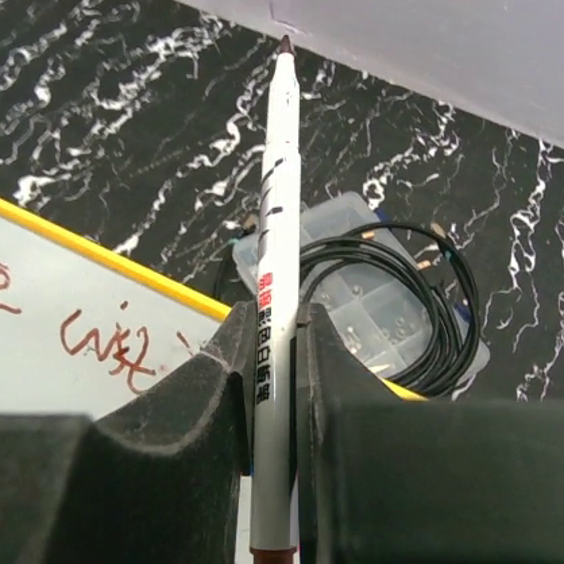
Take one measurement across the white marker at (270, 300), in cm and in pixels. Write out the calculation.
True size ≈ 1.0 cm
Opposite edges: (255, 300), (298, 300)
Size in the image = 298 - 255 = 43 px
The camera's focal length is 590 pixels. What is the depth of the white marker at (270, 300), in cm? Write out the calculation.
Depth = focal length * true size / size in the image = 590 * 1.0 / 43 = 13.7 cm
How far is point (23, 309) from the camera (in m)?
0.281
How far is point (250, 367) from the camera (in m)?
0.097
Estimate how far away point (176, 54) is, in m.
0.717
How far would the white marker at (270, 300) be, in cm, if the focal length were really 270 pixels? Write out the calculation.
Depth = focal length * true size / size in the image = 270 * 1.0 / 43 = 6.3 cm
